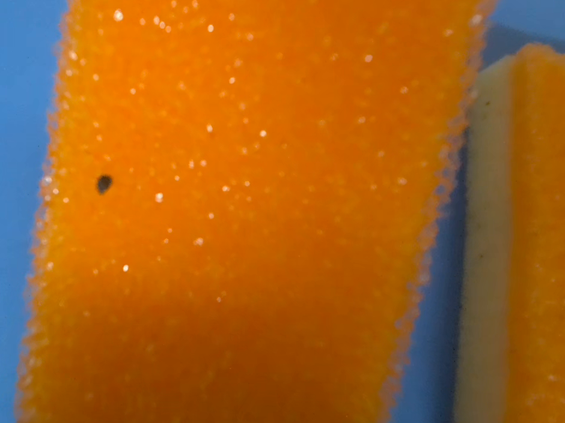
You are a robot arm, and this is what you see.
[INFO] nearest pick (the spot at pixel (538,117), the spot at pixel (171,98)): The spot at pixel (171,98)
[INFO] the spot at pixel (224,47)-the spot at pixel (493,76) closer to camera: The spot at pixel (224,47)
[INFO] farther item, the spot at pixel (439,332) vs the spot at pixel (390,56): The spot at pixel (439,332)
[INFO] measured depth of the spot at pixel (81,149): 7 cm
